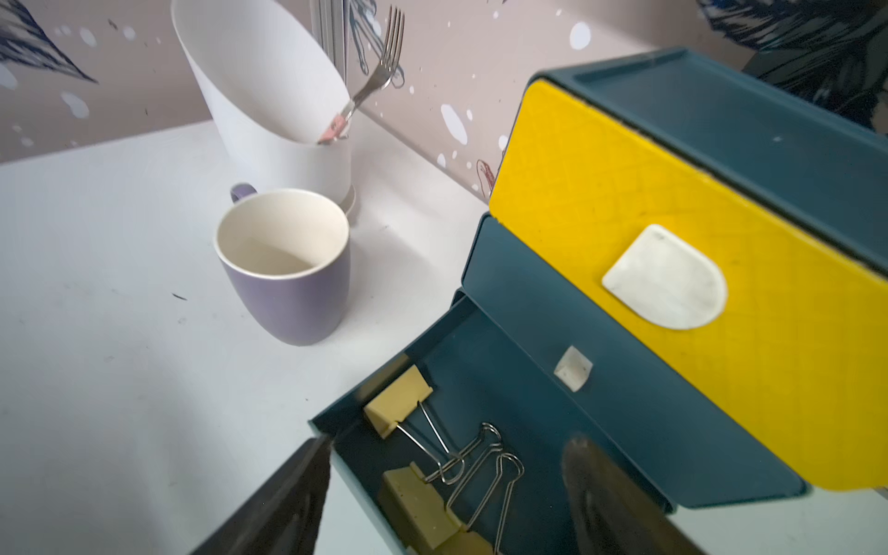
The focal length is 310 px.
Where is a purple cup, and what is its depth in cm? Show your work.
Location: (282, 232)
Edge pixels: (274, 336), (289, 189)
Size in pixels = √((289 − 274)² + (336 − 189)²) = 148 px
Physical size ≈ 10.7 cm
Distance from the camera = focal length × physical size ÷ size in pixels = 310 × 10.7 ÷ 148 = 22.4 cm
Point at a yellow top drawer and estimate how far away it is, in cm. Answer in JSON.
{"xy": [787, 361], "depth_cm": 11.0}
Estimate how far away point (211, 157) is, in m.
0.393
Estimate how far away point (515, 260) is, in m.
0.189
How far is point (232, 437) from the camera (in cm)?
22.1
